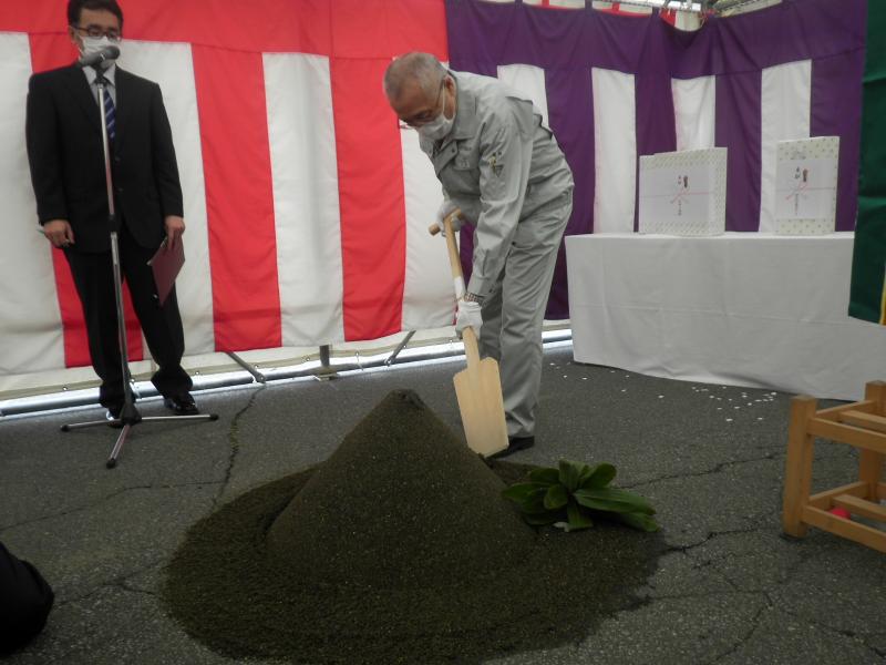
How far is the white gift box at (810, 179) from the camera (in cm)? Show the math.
Edges: (808, 137), (805, 235)
True size ≈ 37.3 cm
Size in the image = √((808 − 805)² + (235 − 137)²) = 98 px
Focal length ≈ 710 px
Depth = focal length × true size / size in the image = 710 × 37.3 / 98 = 270.2 cm
